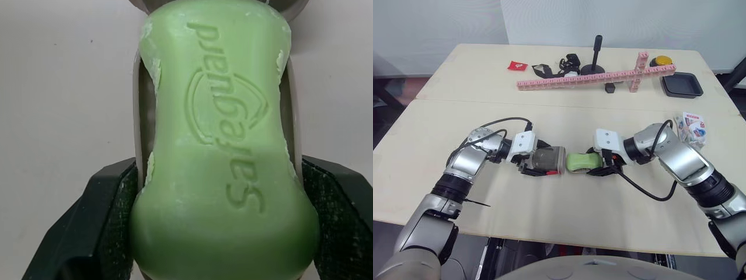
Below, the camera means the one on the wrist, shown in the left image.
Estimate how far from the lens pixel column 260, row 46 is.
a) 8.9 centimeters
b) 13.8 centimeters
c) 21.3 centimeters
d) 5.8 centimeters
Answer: a)
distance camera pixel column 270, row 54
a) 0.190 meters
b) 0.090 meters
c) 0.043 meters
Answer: b)
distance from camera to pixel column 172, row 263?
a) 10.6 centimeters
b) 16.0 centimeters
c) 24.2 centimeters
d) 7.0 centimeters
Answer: d)
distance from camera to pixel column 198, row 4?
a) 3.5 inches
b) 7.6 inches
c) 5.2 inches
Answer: a)
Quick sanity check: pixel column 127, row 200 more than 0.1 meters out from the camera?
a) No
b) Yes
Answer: a)
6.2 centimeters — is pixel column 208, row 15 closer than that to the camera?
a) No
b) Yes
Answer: a)
